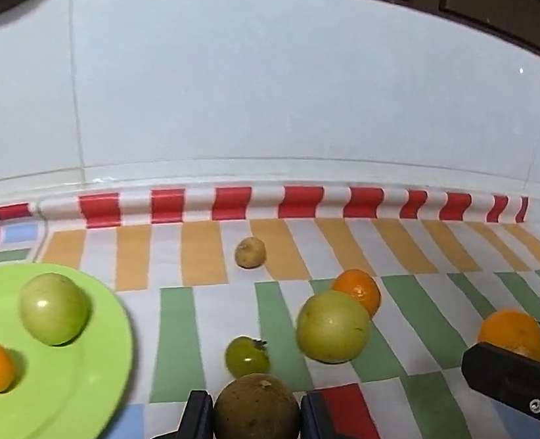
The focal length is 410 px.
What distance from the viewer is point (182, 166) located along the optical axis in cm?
41.3

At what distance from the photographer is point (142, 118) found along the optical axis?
37.9 centimetres

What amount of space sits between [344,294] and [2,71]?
0.373 metres

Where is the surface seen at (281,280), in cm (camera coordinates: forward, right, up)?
(34.2, 1.0, -5.2)

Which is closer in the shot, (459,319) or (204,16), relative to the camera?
(459,319)

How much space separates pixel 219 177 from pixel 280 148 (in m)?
0.072

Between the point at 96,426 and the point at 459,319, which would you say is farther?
the point at 459,319

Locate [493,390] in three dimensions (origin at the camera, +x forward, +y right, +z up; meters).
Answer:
(0.121, 0.082, -0.058)

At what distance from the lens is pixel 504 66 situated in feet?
1.391

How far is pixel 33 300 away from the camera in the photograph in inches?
8.98

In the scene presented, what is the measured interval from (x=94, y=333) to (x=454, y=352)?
10.61 inches

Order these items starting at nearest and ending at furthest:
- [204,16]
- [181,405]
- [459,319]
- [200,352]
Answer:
[181,405], [200,352], [459,319], [204,16]

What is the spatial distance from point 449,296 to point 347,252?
108 mm

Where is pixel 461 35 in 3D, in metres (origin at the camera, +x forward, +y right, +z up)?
(0.396, 0.217, 0.223)

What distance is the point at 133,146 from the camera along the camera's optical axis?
390 mm

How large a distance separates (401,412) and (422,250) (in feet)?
0.716

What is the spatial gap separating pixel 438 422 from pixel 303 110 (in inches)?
12.50

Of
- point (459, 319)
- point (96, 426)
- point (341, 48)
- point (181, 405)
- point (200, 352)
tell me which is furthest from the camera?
point (341, 48)

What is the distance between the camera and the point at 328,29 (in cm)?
37.3

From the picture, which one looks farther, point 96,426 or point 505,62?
point 505,62

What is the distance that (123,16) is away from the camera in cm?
32.5

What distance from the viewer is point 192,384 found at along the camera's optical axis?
0.235 meters

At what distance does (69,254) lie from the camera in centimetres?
35.3
